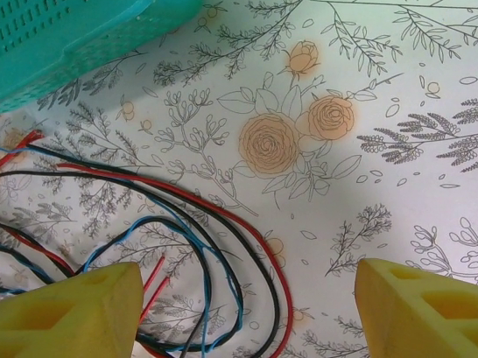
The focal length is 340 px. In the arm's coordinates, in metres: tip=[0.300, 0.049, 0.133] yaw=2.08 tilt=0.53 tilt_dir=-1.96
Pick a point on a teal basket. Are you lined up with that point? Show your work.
Teal basket: pixel (54, 7)
Where the gripper would land: (315, 199)
Gap right in the image ~ -0.195 m
Gap up in the image ~ 0.140 m
Image right, in the arm's axes = (cos(yaw), sin(yaw)) = (cos(2.08), sin(2.08)) = (-0.487, 0.873)
Image up, in the arm's axes = (-sin(yaw), cos(yaw)) = (-0.873, -0.487)
Move = gap right * image right + gap up * image up = -0.195 * (-0.487, 0.873) + 0.140 * (-0.873, -0.487) = (-0.027, -0.238) m
Goal = tip + move = (0.300, 0.049) + (-0.027, -0.238) = (0.273, -0.189) m
Length of the move = sqrt((-0.027)**2 + (-0.238)**2) = 0.240 m
Lined up (within 0.02 m)? 0.240 >= 0.02, so no
